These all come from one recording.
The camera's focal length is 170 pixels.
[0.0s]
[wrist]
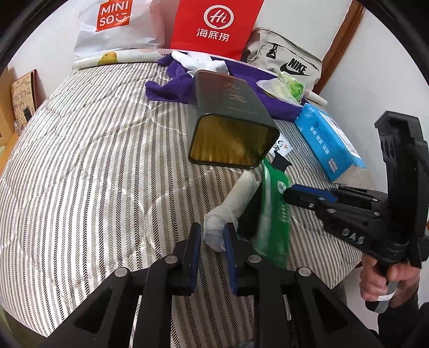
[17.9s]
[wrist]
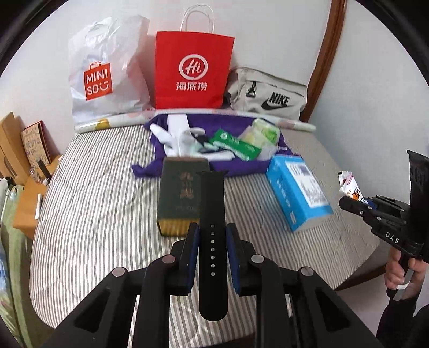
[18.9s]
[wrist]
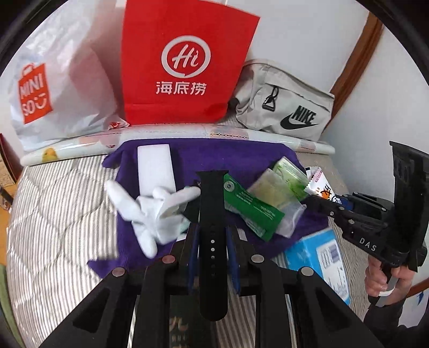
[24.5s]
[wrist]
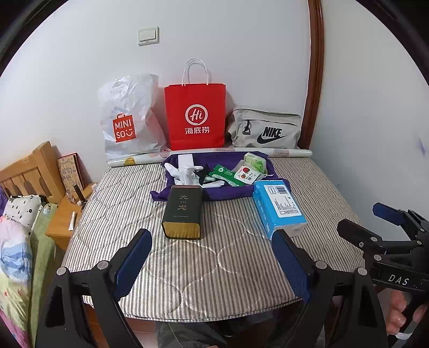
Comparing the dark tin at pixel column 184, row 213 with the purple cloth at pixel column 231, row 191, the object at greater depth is the purple cloth.
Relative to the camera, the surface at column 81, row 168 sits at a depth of 72.1 cm.
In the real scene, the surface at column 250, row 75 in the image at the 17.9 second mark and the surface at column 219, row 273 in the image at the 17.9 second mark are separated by 57.8 cm, point to point.
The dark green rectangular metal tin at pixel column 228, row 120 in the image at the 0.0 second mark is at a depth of 12.7 cm.
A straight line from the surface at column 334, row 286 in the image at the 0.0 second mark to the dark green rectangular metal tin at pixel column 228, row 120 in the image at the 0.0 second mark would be 23.0 cm long.
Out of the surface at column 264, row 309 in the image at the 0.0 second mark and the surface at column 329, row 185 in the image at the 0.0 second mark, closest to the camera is the surface at column 264, row 309 in the image at the 0.0 second mark.
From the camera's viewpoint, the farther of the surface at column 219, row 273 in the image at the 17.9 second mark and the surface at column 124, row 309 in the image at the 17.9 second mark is the surface at column 219, row 273 in the image at the 17.9 second mark.
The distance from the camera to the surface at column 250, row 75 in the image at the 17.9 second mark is 46.1 cm.
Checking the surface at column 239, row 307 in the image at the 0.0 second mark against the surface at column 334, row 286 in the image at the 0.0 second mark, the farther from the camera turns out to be the surface at column 334, row 286 in the image at the 0.0 second mark.
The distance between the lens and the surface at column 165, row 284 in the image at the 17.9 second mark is 6.1 cm.
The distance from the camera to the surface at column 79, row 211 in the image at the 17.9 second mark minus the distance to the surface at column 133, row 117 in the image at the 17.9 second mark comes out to -15.8 cm.
